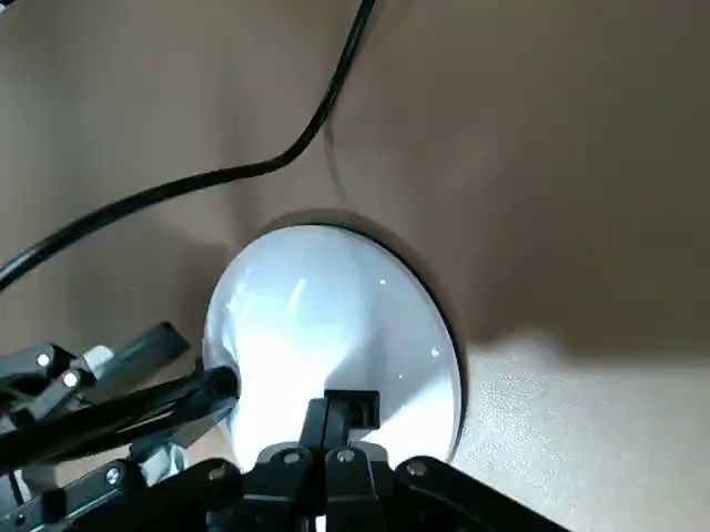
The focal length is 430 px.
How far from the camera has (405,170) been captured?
173mm

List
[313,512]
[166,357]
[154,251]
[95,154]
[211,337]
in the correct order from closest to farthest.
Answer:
[313,512] < [166,357] < [211,337] < [154,251] < [95,154]

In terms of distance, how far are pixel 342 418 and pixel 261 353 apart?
0.250 feet

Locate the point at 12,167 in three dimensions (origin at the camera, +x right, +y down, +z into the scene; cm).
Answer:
(-27.9, -8.1, 34.6)

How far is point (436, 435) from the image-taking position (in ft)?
0.535

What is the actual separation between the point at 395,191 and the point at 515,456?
0.368 ft

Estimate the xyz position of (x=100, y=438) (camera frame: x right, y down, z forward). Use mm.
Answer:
(-93, 62, 154)

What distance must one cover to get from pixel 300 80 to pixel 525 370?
157 mm

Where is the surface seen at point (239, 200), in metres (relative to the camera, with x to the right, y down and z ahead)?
(-0.060, -0.035, 0.221)

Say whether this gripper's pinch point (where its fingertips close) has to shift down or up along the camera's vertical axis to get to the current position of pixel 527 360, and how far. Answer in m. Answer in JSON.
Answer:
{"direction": "up", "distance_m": 0.021}

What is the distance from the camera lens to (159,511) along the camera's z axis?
8.9cm

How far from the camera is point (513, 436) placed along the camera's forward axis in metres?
0.160

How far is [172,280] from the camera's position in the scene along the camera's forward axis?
25.3 cm

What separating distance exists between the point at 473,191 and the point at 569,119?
39 mm

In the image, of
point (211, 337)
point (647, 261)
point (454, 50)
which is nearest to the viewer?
point (647, 261)

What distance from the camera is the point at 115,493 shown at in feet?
0.504

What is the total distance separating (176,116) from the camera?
240mm

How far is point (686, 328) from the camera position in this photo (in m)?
0.131

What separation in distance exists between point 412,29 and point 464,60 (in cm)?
2.6

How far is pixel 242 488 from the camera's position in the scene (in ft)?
0.322

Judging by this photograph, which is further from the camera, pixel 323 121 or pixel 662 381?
pixel 323 121

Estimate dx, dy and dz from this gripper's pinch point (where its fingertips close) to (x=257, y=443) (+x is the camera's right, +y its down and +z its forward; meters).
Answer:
(-0.039, 0.030, 0.051)

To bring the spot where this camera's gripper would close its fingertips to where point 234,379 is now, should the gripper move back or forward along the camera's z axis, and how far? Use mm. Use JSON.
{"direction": "forward", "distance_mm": 50}

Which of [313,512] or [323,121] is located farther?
[323,121]

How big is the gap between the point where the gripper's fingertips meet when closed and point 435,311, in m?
0.055

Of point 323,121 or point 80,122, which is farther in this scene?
point 80,122

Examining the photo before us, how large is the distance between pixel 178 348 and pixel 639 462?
0.183 meters
